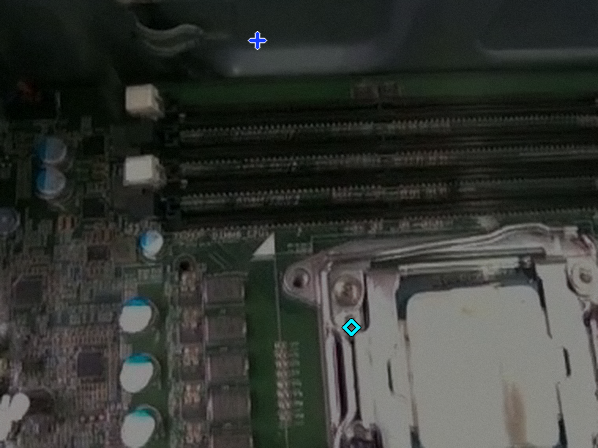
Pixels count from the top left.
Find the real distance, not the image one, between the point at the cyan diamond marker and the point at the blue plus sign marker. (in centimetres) 8.7 centimeters
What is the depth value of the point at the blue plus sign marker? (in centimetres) 18.3 centimeters
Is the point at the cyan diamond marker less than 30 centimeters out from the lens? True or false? true
